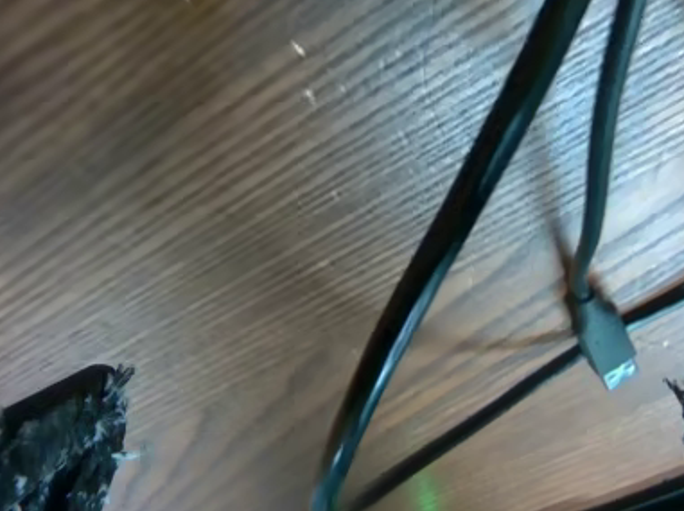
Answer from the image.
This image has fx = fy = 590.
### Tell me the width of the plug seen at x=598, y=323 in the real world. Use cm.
1.4 cm

